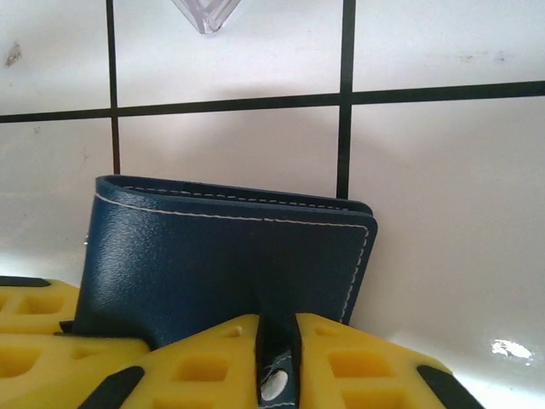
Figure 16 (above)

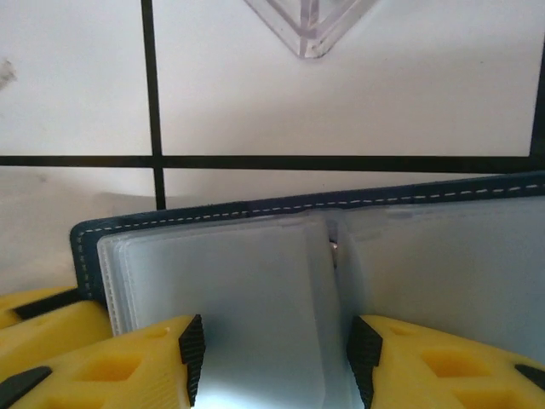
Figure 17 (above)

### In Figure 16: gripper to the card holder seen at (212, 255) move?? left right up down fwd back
Left 1.6cm, then up 2.6cm, then back 0.1cm.

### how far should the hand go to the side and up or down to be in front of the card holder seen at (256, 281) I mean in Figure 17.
Left 0.6cm, then up 1.5cm.

